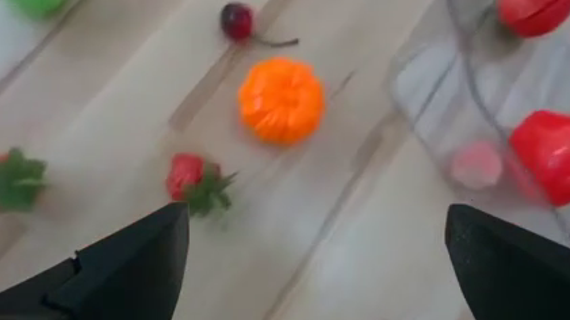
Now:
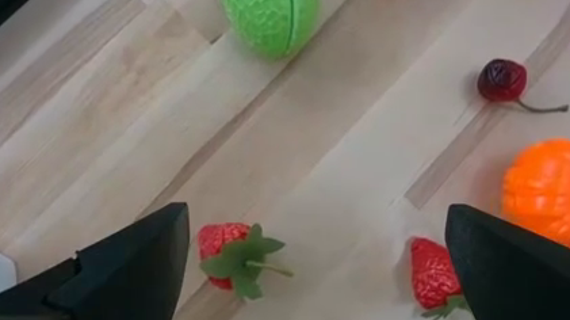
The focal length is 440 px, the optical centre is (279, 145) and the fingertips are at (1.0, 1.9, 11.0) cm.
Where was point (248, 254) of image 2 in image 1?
[13, 175]
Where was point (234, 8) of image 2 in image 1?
out of view
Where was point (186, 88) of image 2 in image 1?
out of view
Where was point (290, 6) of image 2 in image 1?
out of view
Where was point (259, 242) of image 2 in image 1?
[21, 163]
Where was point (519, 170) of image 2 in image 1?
[246, 84]
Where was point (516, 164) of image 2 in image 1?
[246, 81]
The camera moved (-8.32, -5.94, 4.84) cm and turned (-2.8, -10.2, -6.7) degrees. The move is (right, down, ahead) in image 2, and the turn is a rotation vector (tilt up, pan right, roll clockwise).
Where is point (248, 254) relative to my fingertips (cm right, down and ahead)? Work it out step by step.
In image 1: (13, 175)
Lens distortion: small
With the camera's turn undone = (13, 175) rotated by (2.8, 10.2, 6.7) degrees = (110, 128)
Parallax in x = 110 - 248 = -138 px
Pixels from centre = 110 - 279 = -169 px
Depth = (focal length * move right - pixels from centre * move ahead) / parallax = (440 * (-8.32) - (-169) * 4.84) / (-138) = (-3660.8 - (-817.96)) / (-138) = -2842.84 / (-138) = 20.6 cm
Right of the camera = (x - centre x) * depth / focal length = (248 - 279) * 20.6 / 440 = -1.5 cm
Down from the camera = (y - centre y) * depth / focal length = (254 - 145) * 20.6 / 440 = 5.1 cm
From the fingertips = (right, down, depth) - fingertips = (-1.5, 5.1, 20.6) - (1.0, 1.9, 11.0) = (-2.5, 3.2, 9.6) cm
Between the fingers? no
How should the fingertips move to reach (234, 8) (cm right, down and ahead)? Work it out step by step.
In image 1: out of view, so can't triangulate
Depth by eye ≈ 21.3 cm
Right of the camera = (x - centre x) * depth / focal length = (234 - 279) * 21.3 / 440 = -2.2 cm
Down from the camera = (y - centre y) * depth / focal length = (8 - 145) * 21.3 / 440 = -6.6 cm
From the fingertips = (right, down, depth) - fingertips = (-2.2, -6.6, 21.3) - (1.0, 1.9, 11.0) = (-3.2, -8.5, 10.3) cm
Between the fingers? no
